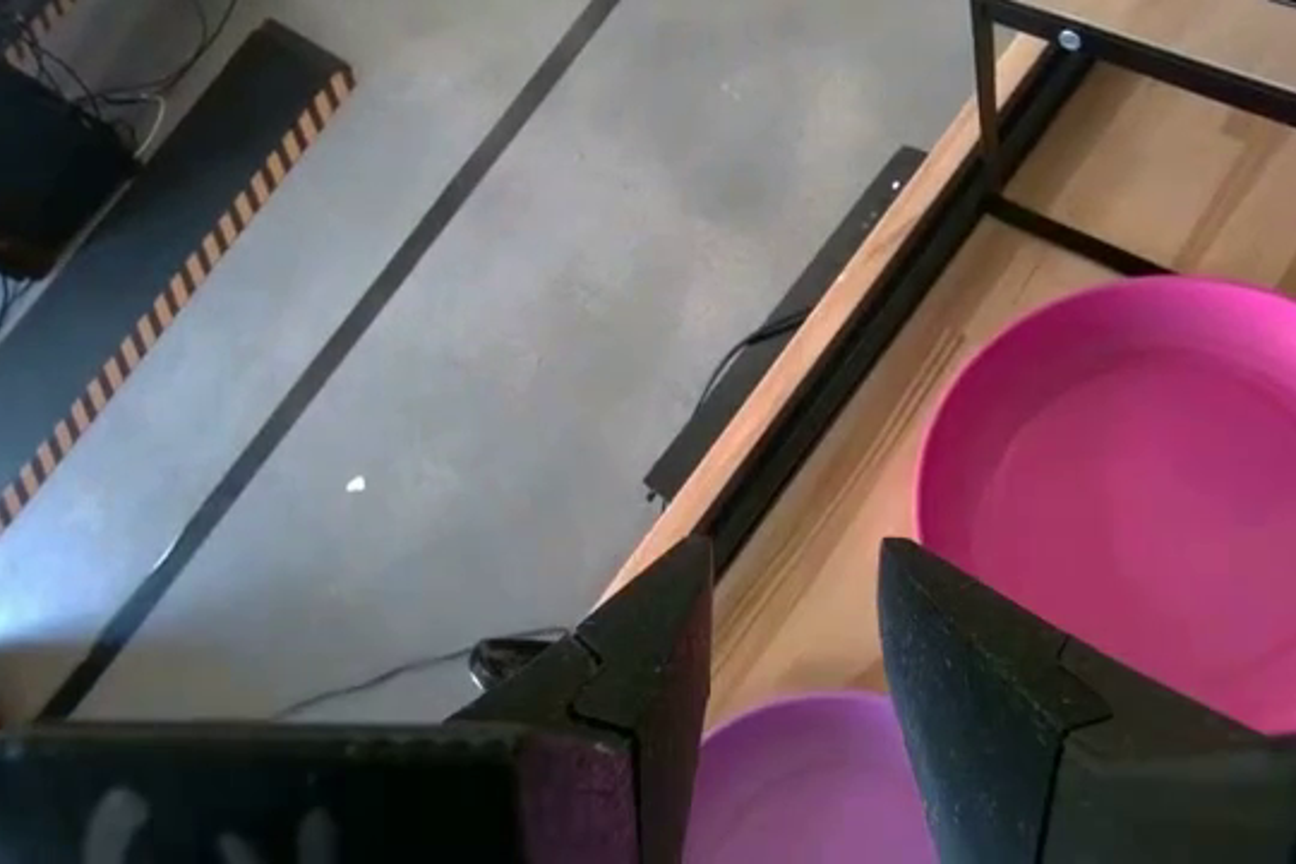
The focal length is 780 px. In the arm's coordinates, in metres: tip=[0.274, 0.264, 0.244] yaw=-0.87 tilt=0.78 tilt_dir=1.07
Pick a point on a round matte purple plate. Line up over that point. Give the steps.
Round matte purple plate: pixel (807, 795)
Spot straight below the gripper: (961, 681)
Error right in the picture: about -0.070 m
Error up in the picture: about -0.046 m
Picture right, in the arm's axes = (cos(yaw), sin(yaw)) = (cos(-0.87), sin(-0.87)) = (0.645, -0.764)
Picture up, in the arm's axes = (-sin(yaw), cos(yaw)) = (0.764, 0.645)
Move = error right * picture right + error up * picture up = -0.070 * (0.645, -0.764) + (-0.046) * (0.764, 0.645) = (-0.080, 0.024) m
Target = tip + move = (0.274, 0.264) + (-0.080, 0.024) = (0.194, 0.288) m
Distance to move = sqrt((-0.080)^2 + 0.024^2) = 0.084 m
Lined up already (within 0.02 m)? 0.084 >= 0.02, so no
